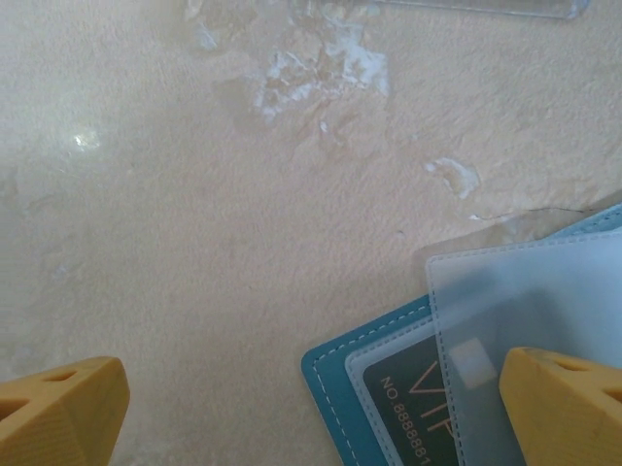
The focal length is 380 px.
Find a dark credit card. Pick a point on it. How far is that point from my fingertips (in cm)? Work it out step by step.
Where the fingertips would meet: pixel (310, 368), depth ≈ 9.4 cm
Dark credit card: pixel (404, 382), depth ≈ 9.9 cm
Forward = object depth − fingertip depth = 9.9 − 9.4 = 0.5 cm
Right of the fingertips ≈ 2.5 cm
Down from the fingertips ≈ 0.6 cm
Straight-line distance = √(forward² + right² + down²) = √(0.5² + 2.5² + 0.6²) = 2.6 cm
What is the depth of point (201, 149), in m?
0.119
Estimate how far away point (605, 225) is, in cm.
9.7
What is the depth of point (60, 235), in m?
0.123
